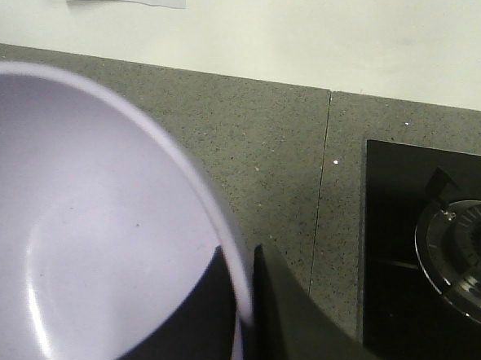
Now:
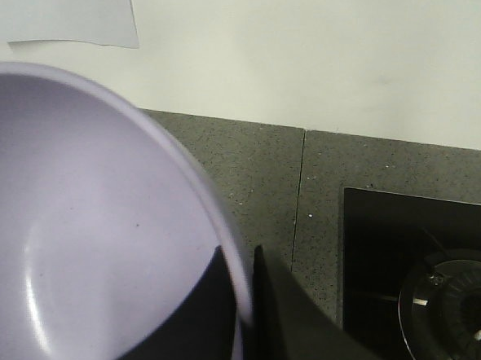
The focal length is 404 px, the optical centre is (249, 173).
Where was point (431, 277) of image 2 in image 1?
[445, 213]
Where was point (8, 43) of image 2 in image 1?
[67, 2]
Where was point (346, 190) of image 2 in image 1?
[368, 141]
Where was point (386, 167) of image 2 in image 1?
[406, 124]
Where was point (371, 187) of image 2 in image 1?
[391, 140]
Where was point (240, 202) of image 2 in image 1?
[271, 149]
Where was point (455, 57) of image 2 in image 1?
[473, 19]
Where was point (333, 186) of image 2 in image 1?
[357, 139]
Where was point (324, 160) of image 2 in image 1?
[348, 117]
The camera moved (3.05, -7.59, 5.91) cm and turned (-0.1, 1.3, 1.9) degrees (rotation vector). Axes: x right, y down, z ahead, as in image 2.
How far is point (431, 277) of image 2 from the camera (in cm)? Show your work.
In image 1: (445, 213)
Lens distortion: small
Corrected for the turn = (445, 213) rotated by (0.1, -1.3, -1.9) degrees = (435, 206)
Parallax in y = 206 - 277 = -71 px
Pixels from centre = 206 - 173 = 33 px
Depth = (focal length · move down - pixels from centre · move ahead) / parallax = (404 · (-7.59) - 33 · 5.91) / (-71) = (-3066.36 - 195.03) / (-71) = -3261.39 / (-71) = 45.9 cm
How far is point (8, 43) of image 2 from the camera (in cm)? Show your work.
In image 1: (67, 2)
Lens distortion: small
Corrected for the turn = (67, 2) rotated by (0.1, -1.3, -1.9) degrees = (50, 6)
Parallax in x = 50 - 8 = 42 px
Pixels from centre = 50 - 249 = -199 px
Depth = (focal length · move right - pixels from centre · move ahead) / parallax = (404 · 3.05 - (-199) · 5.91) / 42 = (1232.2 - (-1176.09)) / 42 = 2408.29 / 42 = 57.3 cm
